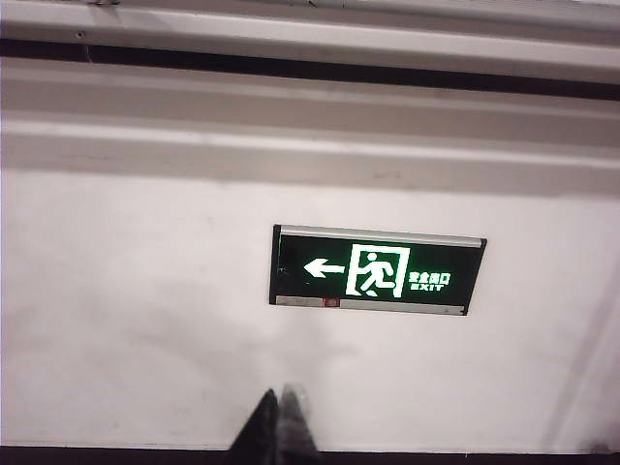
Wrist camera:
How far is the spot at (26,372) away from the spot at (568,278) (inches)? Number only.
26.7

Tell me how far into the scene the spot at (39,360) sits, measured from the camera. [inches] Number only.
21.5

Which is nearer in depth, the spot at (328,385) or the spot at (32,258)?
spot at (32,258)

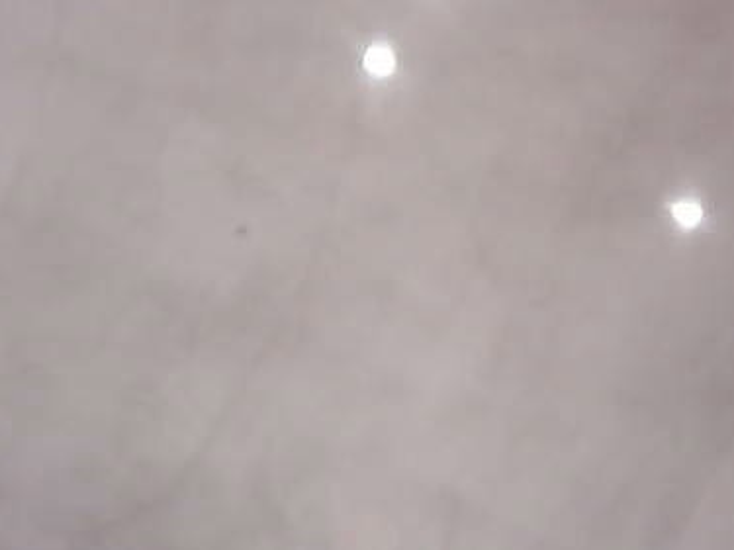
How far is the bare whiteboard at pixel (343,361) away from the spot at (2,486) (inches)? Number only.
5.2

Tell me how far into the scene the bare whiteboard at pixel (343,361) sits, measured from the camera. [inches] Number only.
12.3

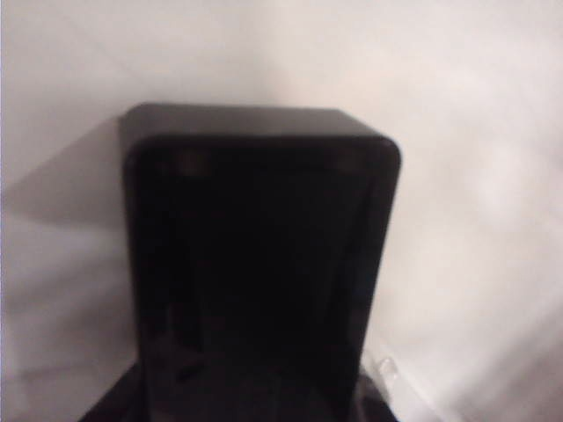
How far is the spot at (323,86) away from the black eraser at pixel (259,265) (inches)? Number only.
2.1

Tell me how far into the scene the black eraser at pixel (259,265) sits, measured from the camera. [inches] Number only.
3.0

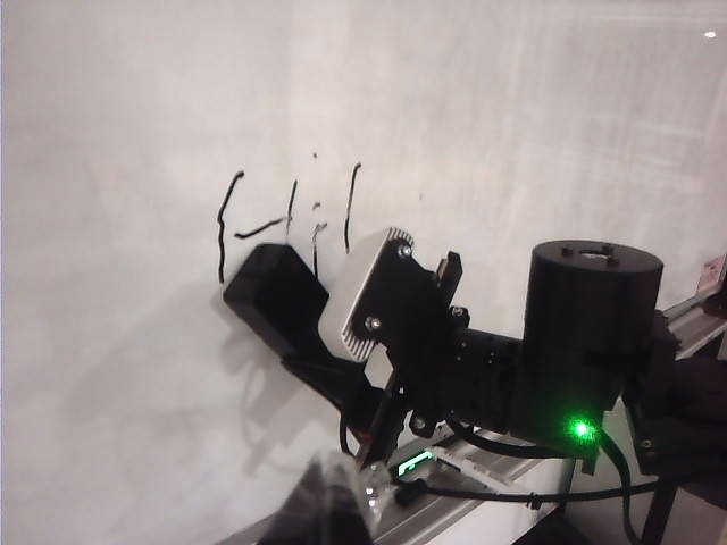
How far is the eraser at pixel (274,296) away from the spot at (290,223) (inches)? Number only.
2.2

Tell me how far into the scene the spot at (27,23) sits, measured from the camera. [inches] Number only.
9.1

